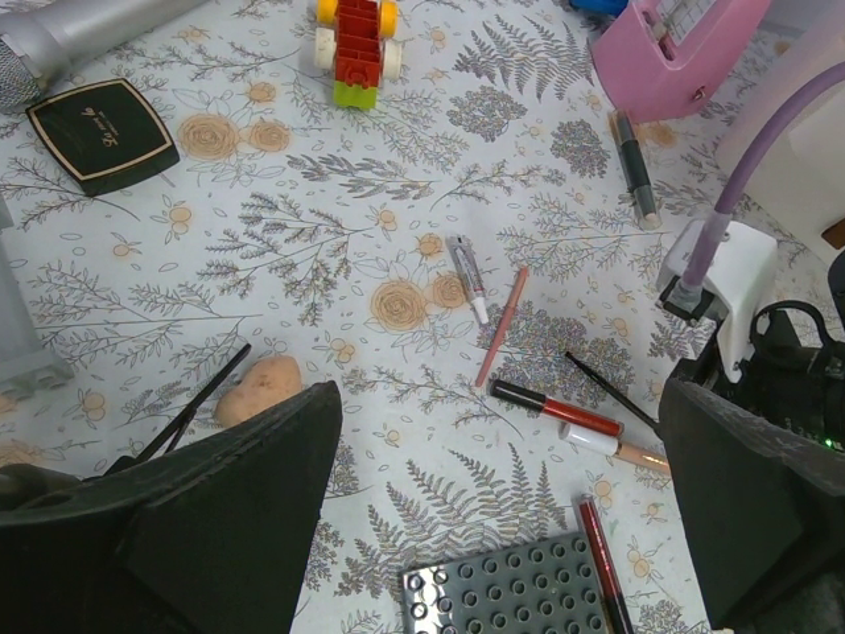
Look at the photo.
Q1. After turning the printed photo 180 degrees, which side of the pink pencil located at [523, 274] is the microphone located at [13, 52] on, left or right?
A1. Right

Q2. Suppose something hits the pink pencil located at [523, 274] on the side next to the microphone located at [13, 52]. Does the pink pencil located at [523, 274] move left or right in the image?
A2. Right

Q3. If this photo were flipped upside down, would the microphone located at [13, 52] appear below the pink pencil located at [523, 274]?
A3. Yes

